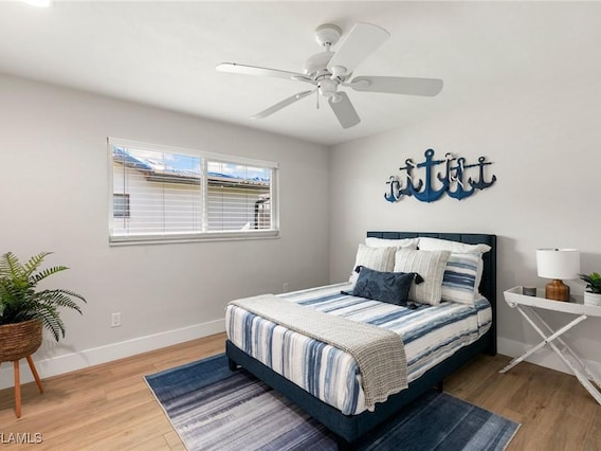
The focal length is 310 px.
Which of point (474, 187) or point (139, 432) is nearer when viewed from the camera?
point (139, 432)

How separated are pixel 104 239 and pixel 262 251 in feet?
5.71

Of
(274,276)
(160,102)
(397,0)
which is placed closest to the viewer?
(397,0)

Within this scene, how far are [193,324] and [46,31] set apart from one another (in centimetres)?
278

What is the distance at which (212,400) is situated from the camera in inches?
90.4

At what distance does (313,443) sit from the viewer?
185cm

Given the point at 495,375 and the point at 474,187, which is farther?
the point at 474,187

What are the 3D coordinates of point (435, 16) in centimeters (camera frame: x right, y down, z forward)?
(77, -119, 176)

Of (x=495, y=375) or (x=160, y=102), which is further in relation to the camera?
(x=160, y=102)

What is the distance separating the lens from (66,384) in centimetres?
256

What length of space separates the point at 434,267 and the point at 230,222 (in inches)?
92.2

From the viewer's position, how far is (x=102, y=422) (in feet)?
6.80

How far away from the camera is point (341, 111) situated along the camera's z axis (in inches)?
88.5

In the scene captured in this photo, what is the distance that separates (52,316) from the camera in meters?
2.31

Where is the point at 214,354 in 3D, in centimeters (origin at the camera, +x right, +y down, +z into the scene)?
(-84, 126, 309)

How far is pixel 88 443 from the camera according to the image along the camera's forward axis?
1.88 m

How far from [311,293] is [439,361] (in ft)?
4.10

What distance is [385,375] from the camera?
5.77 ft

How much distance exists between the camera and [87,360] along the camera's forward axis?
2849 mm

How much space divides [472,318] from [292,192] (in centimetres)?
264

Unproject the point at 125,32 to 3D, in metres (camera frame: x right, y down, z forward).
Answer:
(-1.08, -1.19, 1.95)

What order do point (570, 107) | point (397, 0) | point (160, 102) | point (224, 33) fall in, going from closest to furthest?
point (397, 0), point (224, 33), point (570, 107), point (160, 102)

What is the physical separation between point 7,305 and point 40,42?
176cm
